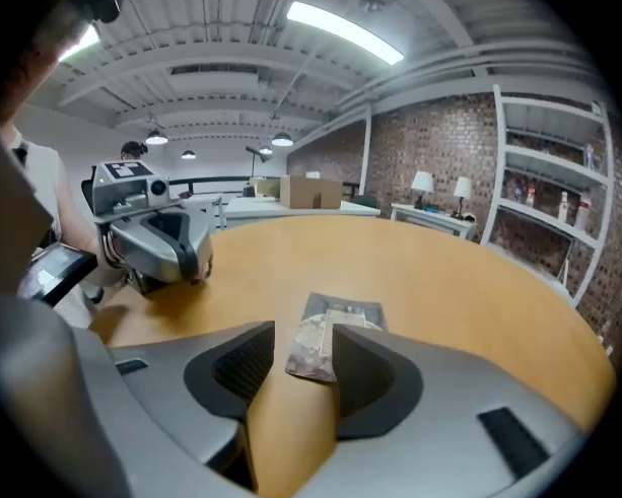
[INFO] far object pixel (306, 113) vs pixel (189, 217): Pixel (306, 113).
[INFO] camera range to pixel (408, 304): 0.16 m.
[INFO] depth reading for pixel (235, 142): 4.30 m.
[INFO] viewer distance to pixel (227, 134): 4.03 m.
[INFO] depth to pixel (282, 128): 4.21 m.
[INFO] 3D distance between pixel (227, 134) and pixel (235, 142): 0.40 m.
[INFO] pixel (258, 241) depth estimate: 0.30 m.
